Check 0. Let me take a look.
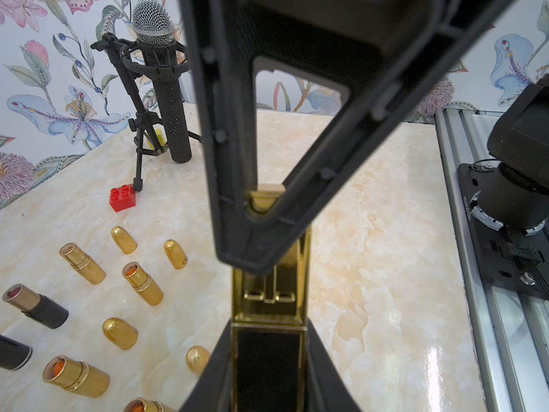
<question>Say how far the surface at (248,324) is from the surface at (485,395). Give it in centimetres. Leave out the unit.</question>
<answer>24.8</answer>
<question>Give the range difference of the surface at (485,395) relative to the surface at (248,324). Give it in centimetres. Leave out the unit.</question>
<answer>12.4</answer>
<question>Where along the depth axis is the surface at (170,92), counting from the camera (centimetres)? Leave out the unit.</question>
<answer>36.1</answer>
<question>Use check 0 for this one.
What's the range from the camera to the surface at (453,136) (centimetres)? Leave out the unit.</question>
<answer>45.1</answer>
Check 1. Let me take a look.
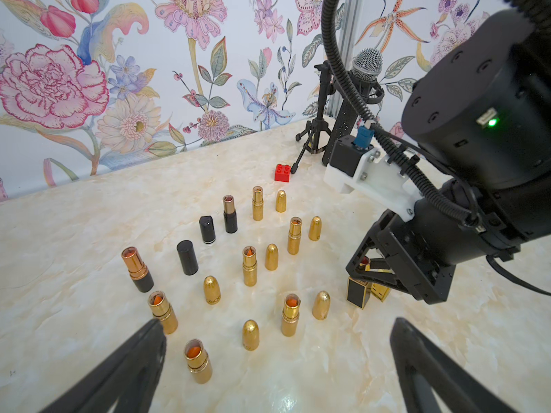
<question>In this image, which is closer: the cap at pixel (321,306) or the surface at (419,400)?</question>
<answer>surface at (419,400)</answer>
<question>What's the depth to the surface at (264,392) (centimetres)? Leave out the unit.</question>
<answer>23.7</answer>
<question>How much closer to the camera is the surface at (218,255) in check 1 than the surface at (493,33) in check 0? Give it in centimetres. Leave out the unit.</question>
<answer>7.3</answer>
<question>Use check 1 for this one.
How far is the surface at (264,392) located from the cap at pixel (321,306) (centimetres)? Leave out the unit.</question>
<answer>10.0</answer>
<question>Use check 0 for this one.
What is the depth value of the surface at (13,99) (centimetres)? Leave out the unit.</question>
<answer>41.7</answer>
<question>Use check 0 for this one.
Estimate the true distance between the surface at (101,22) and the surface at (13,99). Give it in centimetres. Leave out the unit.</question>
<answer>25.2</answer>
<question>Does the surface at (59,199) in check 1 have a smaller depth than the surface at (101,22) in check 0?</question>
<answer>yes</answer>
